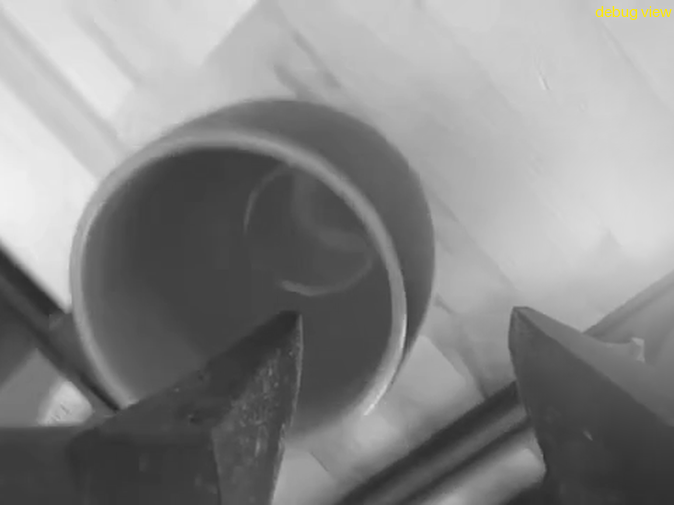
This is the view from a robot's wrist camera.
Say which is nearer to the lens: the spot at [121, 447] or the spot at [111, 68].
the spot at [121, 447]
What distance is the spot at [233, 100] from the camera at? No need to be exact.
21 centimetres
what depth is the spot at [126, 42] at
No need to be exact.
21 centimetres
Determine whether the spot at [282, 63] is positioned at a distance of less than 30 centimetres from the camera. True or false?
true
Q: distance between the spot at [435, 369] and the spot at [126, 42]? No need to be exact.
21 centimetres
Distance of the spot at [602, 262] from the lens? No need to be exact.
20 centimetres
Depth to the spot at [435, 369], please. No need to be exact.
23 centimetres
